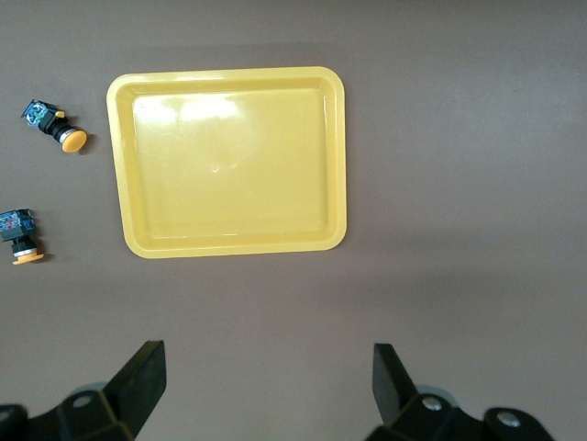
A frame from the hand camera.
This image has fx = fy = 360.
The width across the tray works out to 13 inches.
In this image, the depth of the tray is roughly 21 inches.
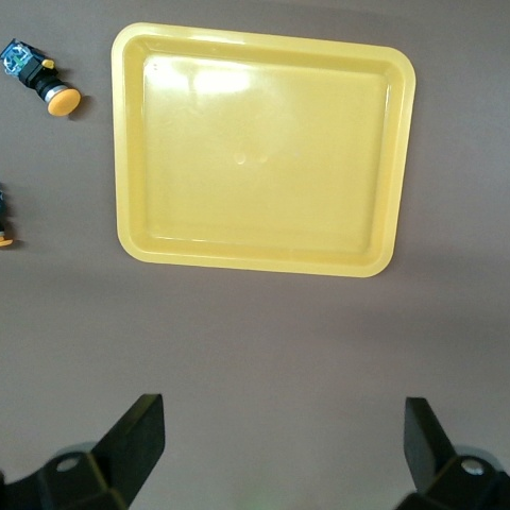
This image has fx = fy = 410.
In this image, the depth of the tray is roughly 19 inches.
